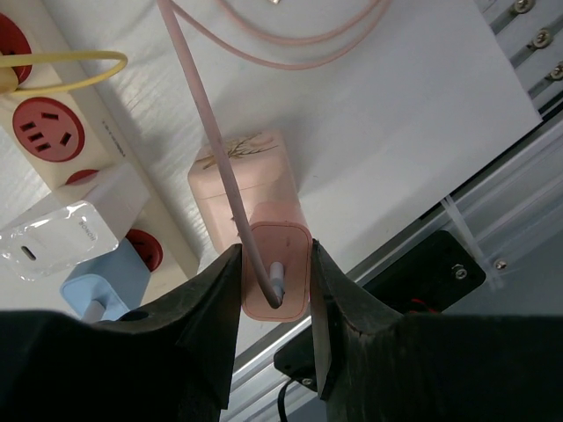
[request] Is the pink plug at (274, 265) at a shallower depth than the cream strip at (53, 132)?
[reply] yes
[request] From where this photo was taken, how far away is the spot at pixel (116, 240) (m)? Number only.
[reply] 0.164
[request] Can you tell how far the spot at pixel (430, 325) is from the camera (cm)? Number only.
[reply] 3.4
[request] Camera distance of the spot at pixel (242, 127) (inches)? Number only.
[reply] 9.1
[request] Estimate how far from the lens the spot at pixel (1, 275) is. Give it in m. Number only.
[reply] 0.268
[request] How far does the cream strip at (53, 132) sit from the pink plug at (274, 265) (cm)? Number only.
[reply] 16.0
